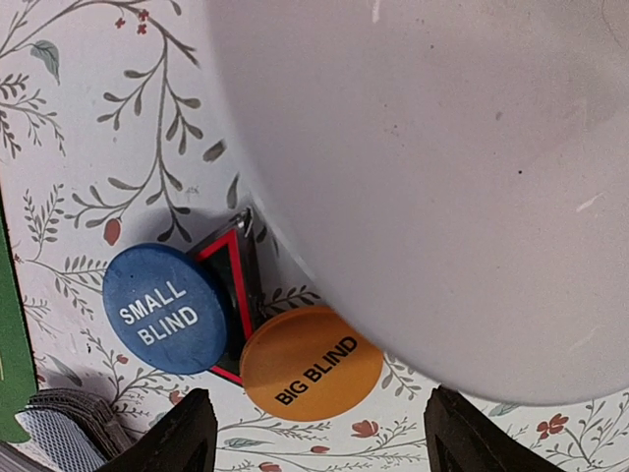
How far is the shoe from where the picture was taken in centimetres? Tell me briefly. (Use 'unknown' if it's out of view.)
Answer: unknown
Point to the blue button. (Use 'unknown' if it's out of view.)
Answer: <168, 308>
